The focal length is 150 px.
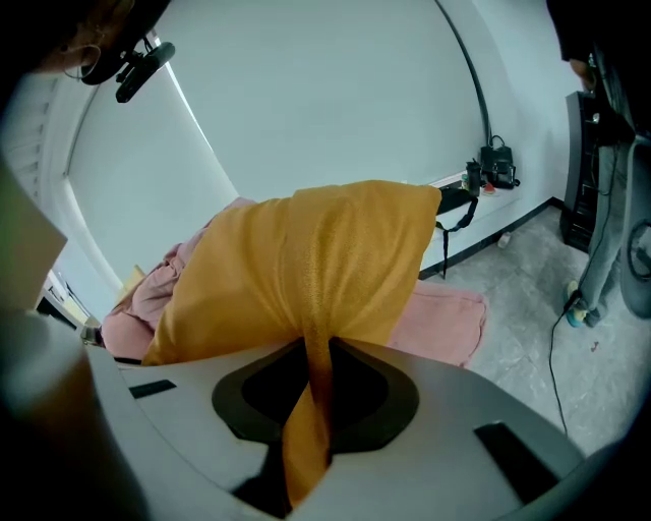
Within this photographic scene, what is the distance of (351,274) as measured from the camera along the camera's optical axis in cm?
10.8

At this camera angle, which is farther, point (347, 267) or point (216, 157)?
point (216, 157)

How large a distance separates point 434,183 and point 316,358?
109.0 centimetres

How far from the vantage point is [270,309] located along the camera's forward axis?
0.11 meters

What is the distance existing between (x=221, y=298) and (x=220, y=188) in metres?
0.88

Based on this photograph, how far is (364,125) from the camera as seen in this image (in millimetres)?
600

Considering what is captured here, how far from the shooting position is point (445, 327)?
193mm

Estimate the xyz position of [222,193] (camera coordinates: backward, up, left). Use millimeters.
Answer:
(-724, 378, 585)

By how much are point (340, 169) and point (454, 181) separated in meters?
0.76

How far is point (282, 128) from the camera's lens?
1.901ft

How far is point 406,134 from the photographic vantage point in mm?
624

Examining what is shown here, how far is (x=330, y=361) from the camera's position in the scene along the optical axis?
0.09 m

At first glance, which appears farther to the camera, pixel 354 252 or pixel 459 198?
pixel 459 198

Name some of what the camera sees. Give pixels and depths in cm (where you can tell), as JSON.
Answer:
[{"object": "cushion", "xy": [305, 265]}, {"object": "pink seat", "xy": [447, 315], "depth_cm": 19.4}]

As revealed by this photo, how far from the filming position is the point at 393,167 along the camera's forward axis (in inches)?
28.37

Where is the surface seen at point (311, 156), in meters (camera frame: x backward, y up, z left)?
(-0.666, 0.517, 0.071)

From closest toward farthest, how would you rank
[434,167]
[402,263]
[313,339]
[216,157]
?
[313,339] → [402,263] → [216,157] → [434,167]

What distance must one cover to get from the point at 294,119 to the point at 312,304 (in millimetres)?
849
